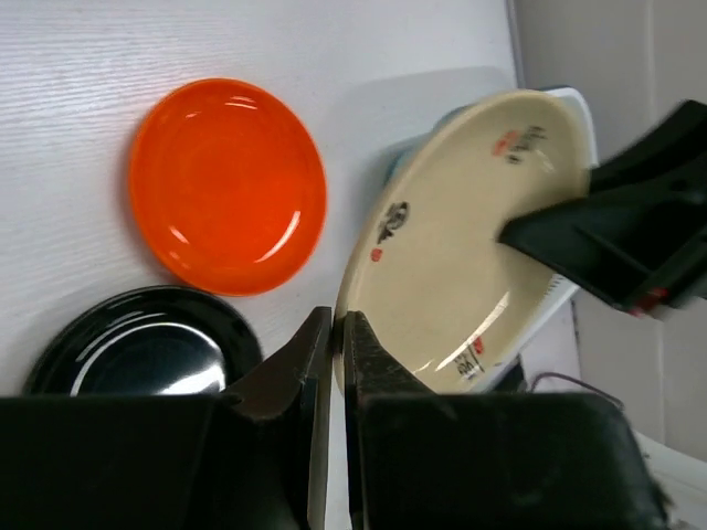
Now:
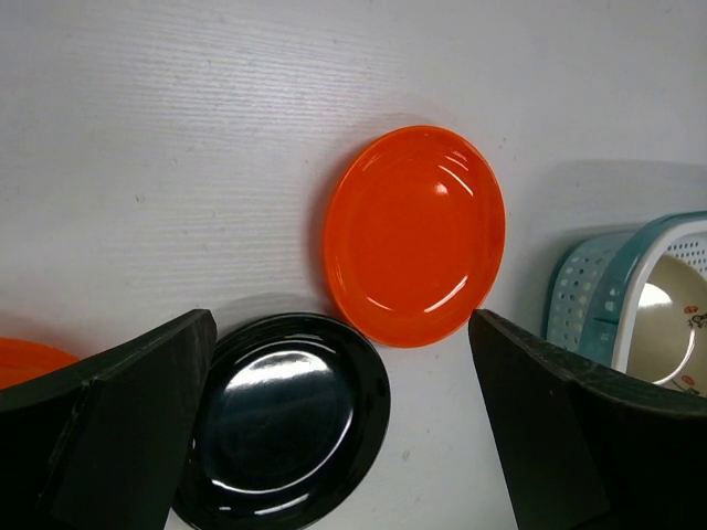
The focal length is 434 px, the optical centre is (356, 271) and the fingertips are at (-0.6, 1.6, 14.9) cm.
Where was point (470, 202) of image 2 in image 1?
[275, 141]
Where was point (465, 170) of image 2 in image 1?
[259, 112]
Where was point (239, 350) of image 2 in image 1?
[77, 347]
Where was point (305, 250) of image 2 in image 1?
[124, 229]
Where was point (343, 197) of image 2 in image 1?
[142, 167]
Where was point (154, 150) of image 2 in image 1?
out of view
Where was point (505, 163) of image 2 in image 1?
[305, 100]
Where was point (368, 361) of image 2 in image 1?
[218, 314]
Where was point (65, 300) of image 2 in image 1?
out of view
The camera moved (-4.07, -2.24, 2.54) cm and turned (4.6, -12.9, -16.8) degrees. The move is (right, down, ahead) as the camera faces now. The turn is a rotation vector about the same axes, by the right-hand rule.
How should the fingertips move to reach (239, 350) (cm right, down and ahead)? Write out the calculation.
In image 1: (77, 347)
Lens distortion: small
Corrected for the turn = (77, 347) rotated by (-4.6, 12.9, 16.8) degrees = (183, 310)
Parallax in x = 183 - 239 = -56 px
Pixels from centre = 183 - 356 = -173 px
Depth = (focal length × move right - pixels from centre × move ahead) / parallax = (434 × (-4.07) - (-173) × 2.54) / (-56) = (-1766.38 - (-439.42)) / (-56) = -1326.96 / (-56) = 23.7 cm
Right of the camera = (x - centre x) × depth / focal length = (239 - 356) × 23.7 / 434 = -6.4 cm
Down from the camera = (y - centre y) × depth / focal length = (350 - 271) × 23.7 / 434 = 4.3 cm
Offset = (right, down, depth) - fingertips = (-6.4, 4.3, 23.7) - (-0.6, 1.6, 14.9) = (-5.8, 2.7, 8.8) cm
Between the fingers? no
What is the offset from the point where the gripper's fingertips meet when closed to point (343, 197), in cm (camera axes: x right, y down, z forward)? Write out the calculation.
In image 1: (142, 167)
Lens distortion: small
Corrected for the turn = (142, 167) rotated by (-4.6, 12.9, 16.8) degrees = (284, 170)
Parallax in x = 284 - 343 = -59 px
Pixels from centre = 284 - 356 = -72 px
Depth = (focal length × move right - pixels from centre × move ahead) / parallax = (434 × (-4.07) - (-72) × 2.54) / (-59) = (-1766.38 - (-182.88)) / (-59) = -1583.5 / (-59) = 26.8 cm
Right of the camera = (x - centre x) × depth / focal length = (343 - 356) × 26.8 / 434 = -0.8 cm
Down from the camera = (y - centre y) × depth / focal length = (197 - 271) × 26.8 / 434 = -4.6 cm
Offset = (right, down, depth) - fingertips = (-0.8, -4.6, 26.8) - (-0.6, 1.6, 14.9) = (-0.2, -6.2, 11.9) cm
Between the fingers? no
